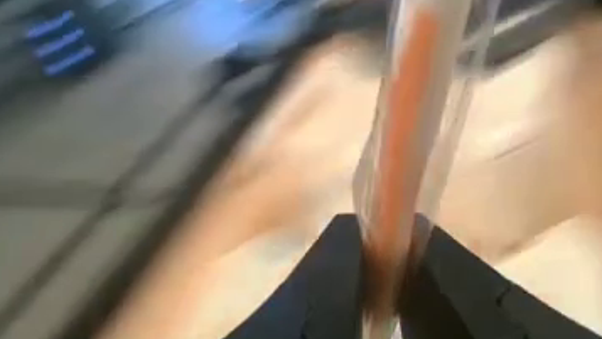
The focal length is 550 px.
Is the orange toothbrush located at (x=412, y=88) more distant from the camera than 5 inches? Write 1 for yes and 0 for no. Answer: 0
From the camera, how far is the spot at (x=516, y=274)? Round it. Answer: roughly 27 centimeters
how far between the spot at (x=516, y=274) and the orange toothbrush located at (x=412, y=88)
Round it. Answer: roughly 21 centimeters
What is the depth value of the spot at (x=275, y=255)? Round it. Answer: roughly 31 centimeters
